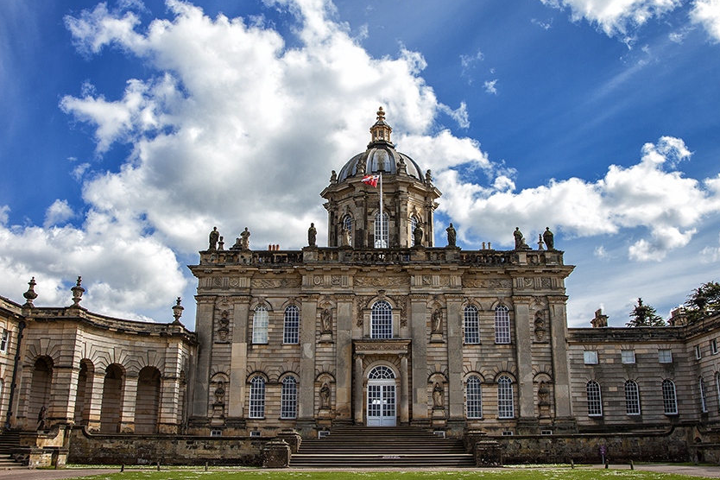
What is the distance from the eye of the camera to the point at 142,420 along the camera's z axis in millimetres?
40728

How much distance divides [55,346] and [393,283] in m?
19.3

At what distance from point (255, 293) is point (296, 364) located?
517 cm

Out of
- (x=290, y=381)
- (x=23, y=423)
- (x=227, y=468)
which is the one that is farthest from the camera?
(x=290, y=381)

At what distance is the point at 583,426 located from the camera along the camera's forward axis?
42061 mm

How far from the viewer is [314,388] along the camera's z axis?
4051cm

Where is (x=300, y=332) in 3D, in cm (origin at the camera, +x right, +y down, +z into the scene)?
(-362, 571, 4162)

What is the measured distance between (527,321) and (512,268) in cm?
337

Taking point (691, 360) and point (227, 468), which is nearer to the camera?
point (227, 468)

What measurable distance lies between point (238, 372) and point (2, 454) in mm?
14037

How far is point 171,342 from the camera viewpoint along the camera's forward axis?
39697 millimetres

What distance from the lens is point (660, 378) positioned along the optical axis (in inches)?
1696

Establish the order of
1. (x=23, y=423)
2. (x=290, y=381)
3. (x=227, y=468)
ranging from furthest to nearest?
(x=290, y=381)
(x=23, y=423)
(x=227, y=468)

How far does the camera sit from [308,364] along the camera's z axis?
4083cm

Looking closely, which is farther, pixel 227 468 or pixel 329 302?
pixel 329 302

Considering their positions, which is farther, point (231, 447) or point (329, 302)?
point (329, 302)

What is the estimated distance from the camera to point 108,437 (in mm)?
32666

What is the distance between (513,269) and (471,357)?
605cm

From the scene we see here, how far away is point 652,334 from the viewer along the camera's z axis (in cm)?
4370

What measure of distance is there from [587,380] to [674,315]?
11.7 m

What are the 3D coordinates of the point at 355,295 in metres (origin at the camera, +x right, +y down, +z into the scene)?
(-0.28, 3.46, 41.90)

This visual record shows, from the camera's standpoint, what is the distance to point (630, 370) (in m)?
43.3

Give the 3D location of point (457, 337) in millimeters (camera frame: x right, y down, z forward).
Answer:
(5914, 5916, 40927)
